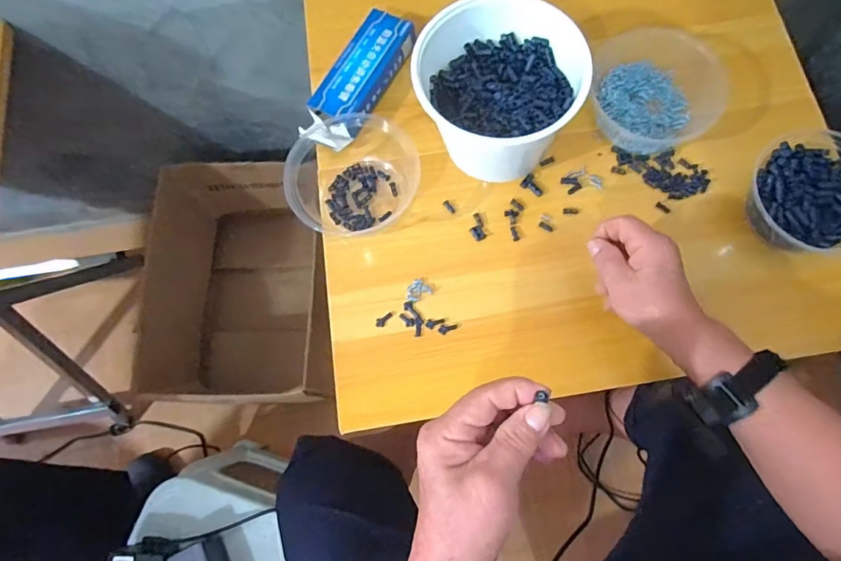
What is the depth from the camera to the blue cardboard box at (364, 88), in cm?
54.0
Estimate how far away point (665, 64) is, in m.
0.49
